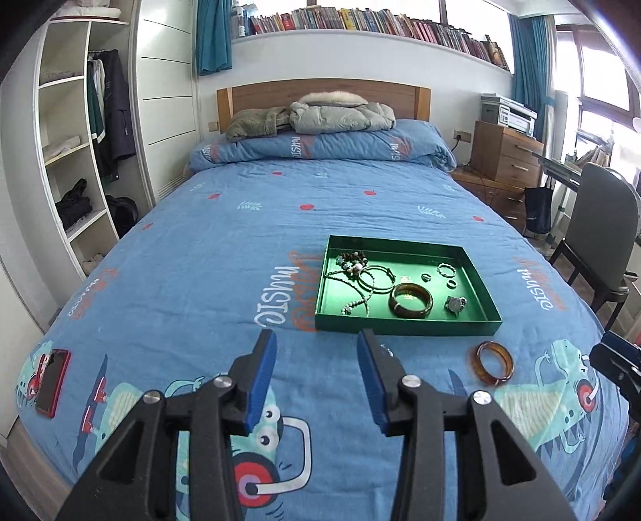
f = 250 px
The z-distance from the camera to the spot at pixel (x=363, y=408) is 25.7 cm.
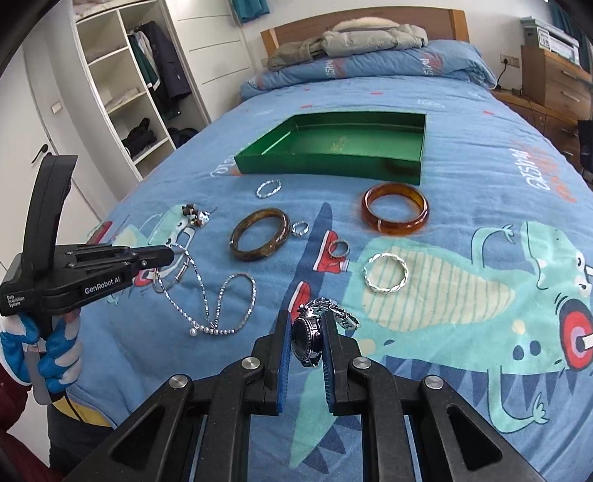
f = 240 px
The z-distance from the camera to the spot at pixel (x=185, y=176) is 51.8 cm.
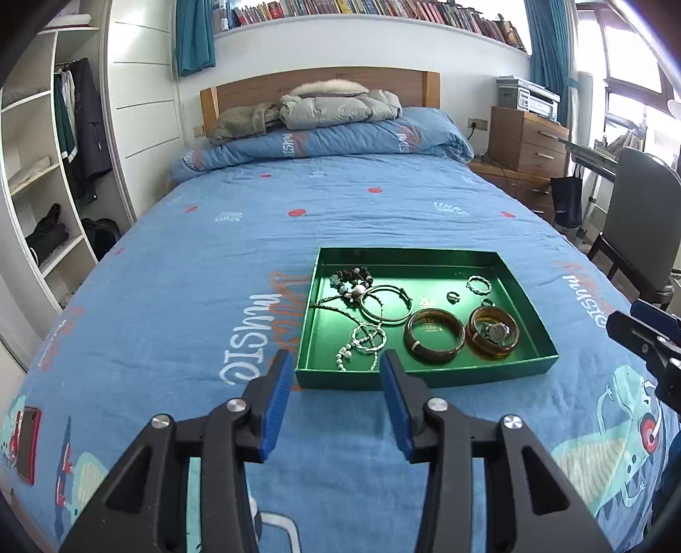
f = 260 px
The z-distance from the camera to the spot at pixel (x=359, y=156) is 108.1 cm.
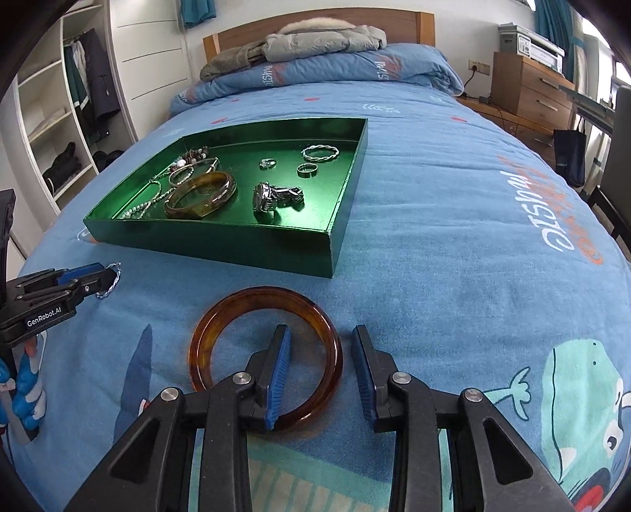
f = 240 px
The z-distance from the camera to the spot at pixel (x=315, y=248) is 12.5 cm.
